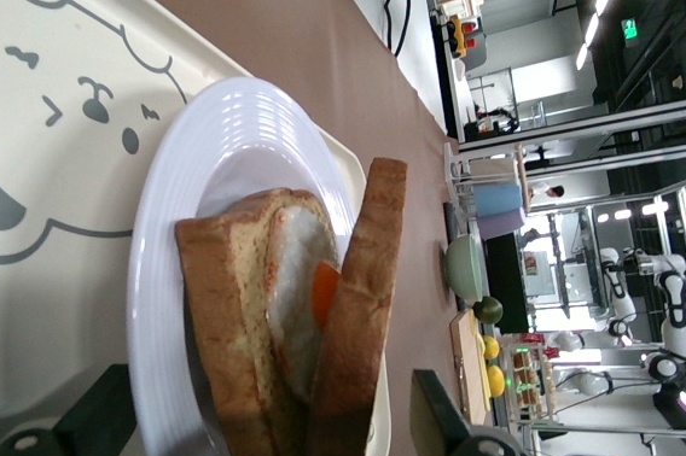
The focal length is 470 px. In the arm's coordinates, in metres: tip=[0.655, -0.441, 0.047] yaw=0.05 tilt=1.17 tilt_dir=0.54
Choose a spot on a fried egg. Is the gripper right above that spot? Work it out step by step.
Fried egg: pixel (302, 285)
Where the gripper would land: (273, 394)
Offset right in the picture: about 0.018 m
Offset up in the picture: about 0.042 m
Picture right, in the arm's axes = (cos(yaw), sin(yaw)) = (cos(0.05), sin(0.05)) = (0.999, 0.050)
Picture up, in the arm's axes = (-sin(yaw), cos(yaw)) = (-0.050, 0.999)
Move = offset right * picture right + offset up * picture up = 0.018 * (0.999, 0.050) + 0.042 * (-0.050, 0.999) = (0.016, 0.043) m
Target = tip + move = (0.655, -0.441) + (0.016, 0.043) = (0.671, -0.398) m
Distance to move = sqrt(0.016^2 + 0.043^2) = 0.046 m
Lined up (within 0.02 m)? 0.046 >= 0.02, so no
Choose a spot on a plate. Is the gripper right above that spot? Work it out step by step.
Plate: pixel (228, 140)
Where the gripper would land: (273, 394)
Offset right in the picture: about -0.020 m
Offset up in the picture: about 0.094 m
Picture right, in the arm's axes = (cos(yaw), sin(yaw)) = (cos(0.05), sin(0.05)) = (0.999, 0.050)
Picture up, in the arm's axes = (-sin(yaw), cos(yaw)) = (-0.050, 0.999)
Move = offset right * picture right + offset up * picture up = -0.020 * (0.999, 0.050) + 0.094 * (-0.050, 0.999) = (-0.025, 0.093) m
Target = tip + move = (0.655, -0.441) + (-0.025, 0.093) = (0.630, -0.348) m
Distance to move = sqrt((-0.025)^2 + 0.093^2) = 0.096 m
Lined up (within 0.02 m)? 0.096 >= 0.02, so no
